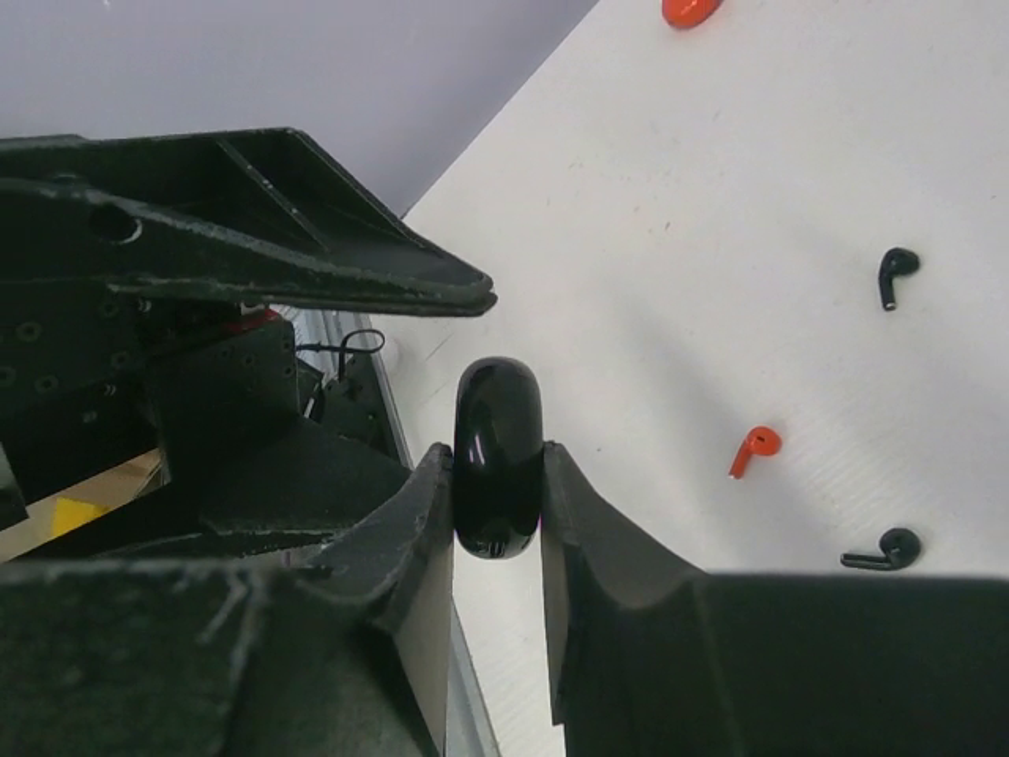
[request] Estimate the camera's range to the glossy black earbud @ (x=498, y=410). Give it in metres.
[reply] 0.130 metres
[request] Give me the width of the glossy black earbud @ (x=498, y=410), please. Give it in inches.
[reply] 0.7 inches
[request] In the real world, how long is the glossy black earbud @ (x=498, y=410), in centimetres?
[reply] 4.4 centimetres
